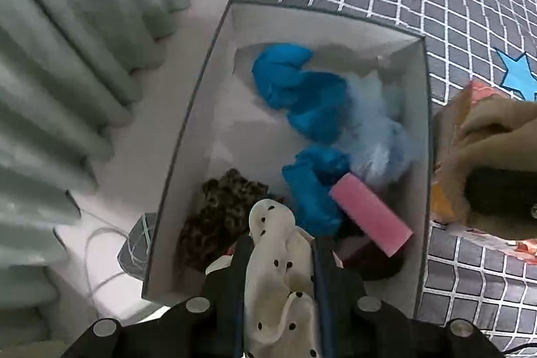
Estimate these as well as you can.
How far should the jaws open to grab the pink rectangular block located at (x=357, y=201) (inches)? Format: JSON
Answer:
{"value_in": 1.0}
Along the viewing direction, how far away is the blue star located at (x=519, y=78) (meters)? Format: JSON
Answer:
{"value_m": 0.377}
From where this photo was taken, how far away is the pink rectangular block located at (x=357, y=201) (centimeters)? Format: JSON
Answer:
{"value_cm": 22.4}
